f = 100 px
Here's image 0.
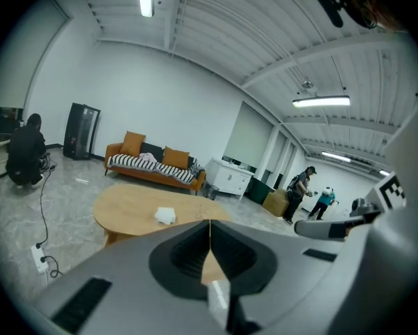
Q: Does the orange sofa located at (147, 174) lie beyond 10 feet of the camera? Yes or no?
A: No.
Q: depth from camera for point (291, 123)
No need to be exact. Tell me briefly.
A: Close to 9 feet.
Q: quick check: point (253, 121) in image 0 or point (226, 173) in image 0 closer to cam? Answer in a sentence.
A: Point (226, 173) in image 0 is closest.
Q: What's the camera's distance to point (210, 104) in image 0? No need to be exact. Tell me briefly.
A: Somewhere near 7 feet.
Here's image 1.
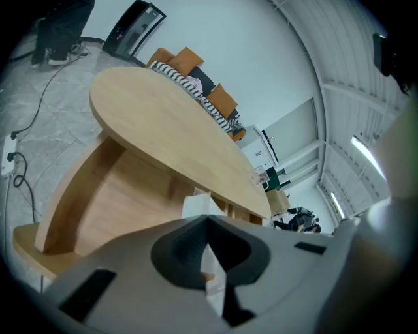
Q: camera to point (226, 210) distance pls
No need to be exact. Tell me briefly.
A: Estimated at 1 foot.
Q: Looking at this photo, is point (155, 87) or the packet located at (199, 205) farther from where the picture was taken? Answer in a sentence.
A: It's point (155, 87).
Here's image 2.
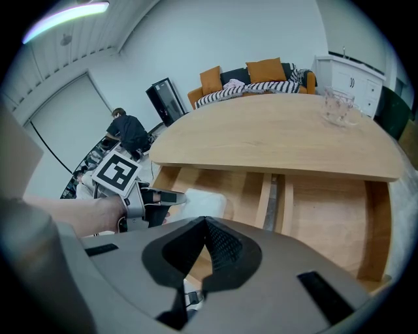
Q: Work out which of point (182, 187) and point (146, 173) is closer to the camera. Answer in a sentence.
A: That's point (182, 187).
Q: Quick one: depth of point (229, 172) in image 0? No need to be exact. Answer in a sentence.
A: I'd estimate 7 feet.
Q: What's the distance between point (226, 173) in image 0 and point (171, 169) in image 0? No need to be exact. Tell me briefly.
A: ~4 feet
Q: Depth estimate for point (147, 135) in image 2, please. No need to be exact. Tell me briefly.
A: Looks like 5 feet.
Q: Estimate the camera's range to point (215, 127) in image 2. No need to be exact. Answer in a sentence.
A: I'd say 1 foot.
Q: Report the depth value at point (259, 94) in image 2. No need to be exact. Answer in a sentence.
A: I'd estimate 3 feet.
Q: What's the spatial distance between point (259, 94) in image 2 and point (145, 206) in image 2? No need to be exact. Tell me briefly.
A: Just about 5 feet.
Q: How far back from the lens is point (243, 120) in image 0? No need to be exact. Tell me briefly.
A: 9 feet from the camera.
